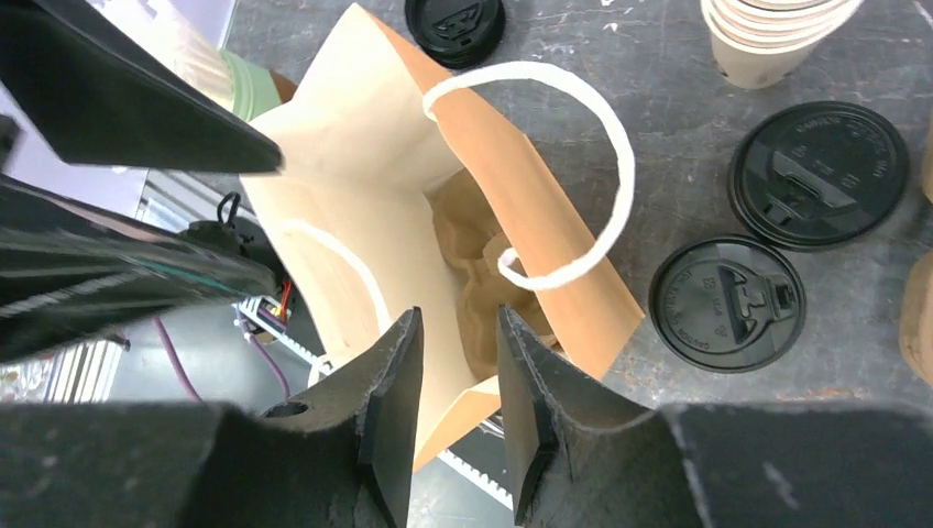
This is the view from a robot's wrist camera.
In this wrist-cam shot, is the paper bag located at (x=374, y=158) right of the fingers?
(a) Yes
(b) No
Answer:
b
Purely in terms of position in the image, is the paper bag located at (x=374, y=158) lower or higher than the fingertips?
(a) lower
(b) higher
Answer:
b
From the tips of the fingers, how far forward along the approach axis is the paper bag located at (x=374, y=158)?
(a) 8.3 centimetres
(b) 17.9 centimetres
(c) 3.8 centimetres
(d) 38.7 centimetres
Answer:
b
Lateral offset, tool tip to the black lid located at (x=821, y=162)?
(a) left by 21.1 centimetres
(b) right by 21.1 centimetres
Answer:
b
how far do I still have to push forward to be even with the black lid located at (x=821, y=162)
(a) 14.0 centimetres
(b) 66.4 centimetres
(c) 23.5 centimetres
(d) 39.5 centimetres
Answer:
a
